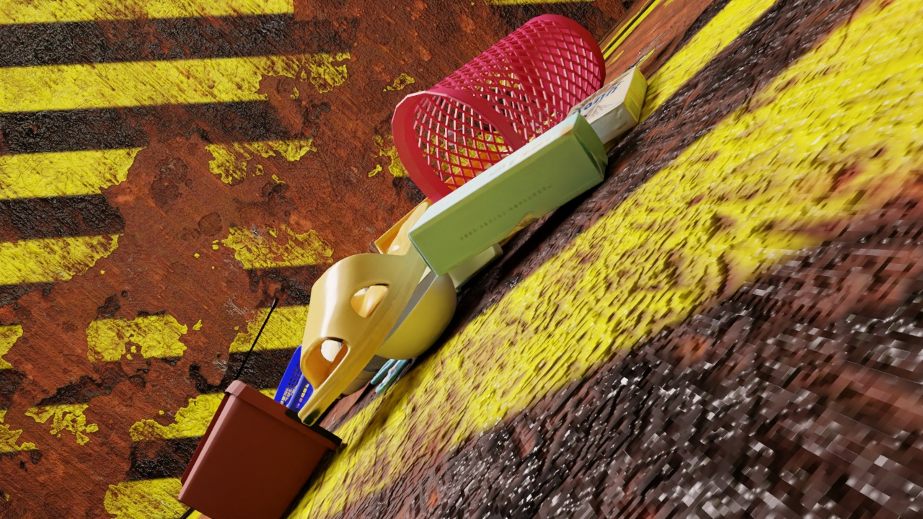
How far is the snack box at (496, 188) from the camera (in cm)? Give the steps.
Edge pixels: (419, 253), (600, 140)
Real span across the view ≈ 18.4 cm
Span in pixels = √((600 − 419)² + (253 − 140)²) = 213 px
Focal length ≈ 660 px
Distance from the camera = focal length × real span ÷ span in pixels = 660 × 18.4 ÷ 213 = 57.0 cm
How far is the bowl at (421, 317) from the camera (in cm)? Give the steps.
Edge pixels: (450, 277), (384, 358)
Real span across the view ≈ 9.9 cm
Span in pixels = √((450 − 384)² + (358 − 277)²) = 104 px
Distance from the camera = focal length × real span ÷ span in pixels = 660 × 9.9 ÷ 104 = 62.8 cm
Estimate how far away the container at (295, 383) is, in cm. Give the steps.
Edge pixels: (301, 345), (274, 400)
Real span across the view ≈ 9.1 cm
Span in pixels = √((301 − 274)² + (400 − 345)²) = 61 px
Distance from the camera = focal length × real span ÷ span in pixels = 660 × 9.1 ÷ 61 = 98.5 cm
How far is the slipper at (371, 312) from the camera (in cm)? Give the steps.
Edge pixels: (427, 203), (305, 423)
Real span across the view ≈ 24.0 cm
Span in pixels = √((427 − 305)² + (423 − 203)²) = 252 px
Distance from the camera = focal length × real span ÷ span in pixels = 660 × 24.0 ÷ 252 = 62.9 cm
